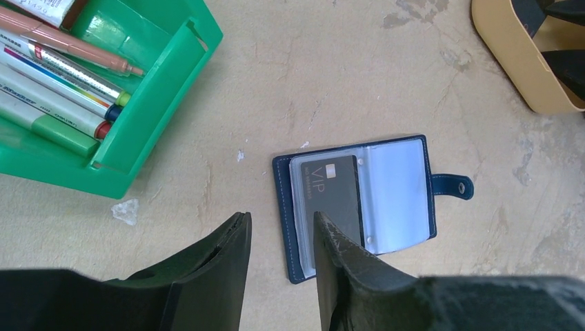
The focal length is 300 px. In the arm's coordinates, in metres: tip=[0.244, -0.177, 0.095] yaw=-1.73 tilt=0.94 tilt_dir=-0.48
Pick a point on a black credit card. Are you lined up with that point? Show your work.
Black credit card: pixel (330, 175)
Where the gripper would land if lowered straight down: (243, 205)
Offset right in the picture ≈ 0.067 m
Offset up in the picture ≈ 0.023 m
Picture right, in the arm's axes = (cos(yaw), sin(yaw)) = (cos(-1.73), sin(-1.73)) = (-0.159, -0.987)
Picture up, in the arm's axes = (-sin(yaw), cos(yaw)) = (0.987, -0.159)
Move = offset right × picture right + offset up × picture up = 0.067 × (-0.159, -0.987) + 0.023 × (0.987, -0.159) = (0.012, -0.070) m
Goal = tip + move = (0.244, -0.177) + (0.012, -0.070) = (0.256, -0.247) m
Distance to move = √(0.012² + (-0.070)²) = 0.071 m
Lined up (within 0.02 m)? 0.071 ≥ 0.02, so no
